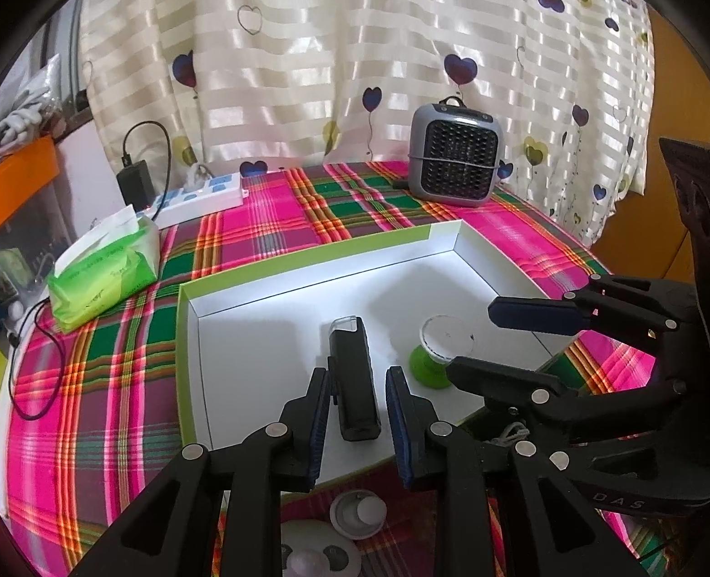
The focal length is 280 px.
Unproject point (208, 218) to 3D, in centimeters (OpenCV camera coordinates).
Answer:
(-18.5, -9.1, 31.0)

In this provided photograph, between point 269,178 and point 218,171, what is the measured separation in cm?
8.8

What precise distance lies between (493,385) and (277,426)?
0.279ft

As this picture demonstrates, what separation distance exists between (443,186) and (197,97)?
372 mm

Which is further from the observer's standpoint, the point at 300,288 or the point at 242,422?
the point at 300,288

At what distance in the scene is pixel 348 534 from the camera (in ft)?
0.285

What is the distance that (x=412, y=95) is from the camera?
39.5cm

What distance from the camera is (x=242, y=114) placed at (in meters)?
0.331

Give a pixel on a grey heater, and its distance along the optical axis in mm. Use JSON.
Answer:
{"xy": [457, 160], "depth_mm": 303}

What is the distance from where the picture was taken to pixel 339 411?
13.3 cm

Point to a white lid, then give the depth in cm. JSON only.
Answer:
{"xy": [436, 355], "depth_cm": 13.8}

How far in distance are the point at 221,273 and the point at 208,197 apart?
19.6 centimetres

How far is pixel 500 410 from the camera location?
96mm

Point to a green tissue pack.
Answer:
(103,273)

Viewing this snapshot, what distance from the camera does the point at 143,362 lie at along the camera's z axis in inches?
6.21

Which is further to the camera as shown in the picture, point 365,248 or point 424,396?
point 365,248

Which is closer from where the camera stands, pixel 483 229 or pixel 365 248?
pixel 365 248

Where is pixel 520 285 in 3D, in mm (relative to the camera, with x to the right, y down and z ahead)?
(131, -4, 193)

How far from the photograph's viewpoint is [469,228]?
0.763 feet

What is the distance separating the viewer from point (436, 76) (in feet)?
1.257
